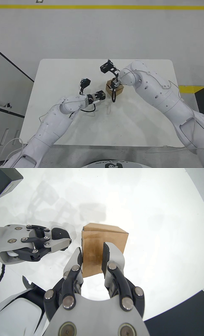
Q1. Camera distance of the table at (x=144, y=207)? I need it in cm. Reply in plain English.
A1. It's roughly 18.4 cm from the lens.

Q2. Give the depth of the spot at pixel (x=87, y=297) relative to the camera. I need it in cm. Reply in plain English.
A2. 33.0 cm or so.

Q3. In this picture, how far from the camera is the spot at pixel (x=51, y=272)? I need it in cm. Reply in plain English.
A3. Maybe 27.5 cm.

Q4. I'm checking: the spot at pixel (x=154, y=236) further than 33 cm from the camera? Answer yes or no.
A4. no

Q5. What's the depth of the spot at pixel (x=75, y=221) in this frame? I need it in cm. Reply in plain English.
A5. Around 20.2 cm.

